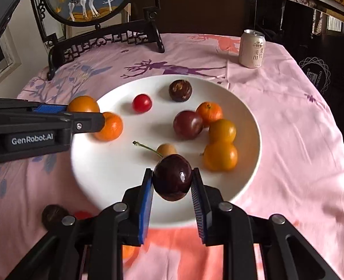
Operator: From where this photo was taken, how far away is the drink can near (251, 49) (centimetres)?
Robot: Approx. 34.6 cm.
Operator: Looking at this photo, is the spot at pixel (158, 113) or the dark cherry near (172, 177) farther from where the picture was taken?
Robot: The spot at pixel (158, 113).
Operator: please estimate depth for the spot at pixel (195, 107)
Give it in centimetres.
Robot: Approx. 28.6 cm.
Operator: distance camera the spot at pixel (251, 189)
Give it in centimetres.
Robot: Approx. 19.4 cm.
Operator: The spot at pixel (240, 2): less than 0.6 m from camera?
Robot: No.
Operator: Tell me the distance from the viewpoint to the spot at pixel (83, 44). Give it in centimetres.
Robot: Approx. 45.9 cm.
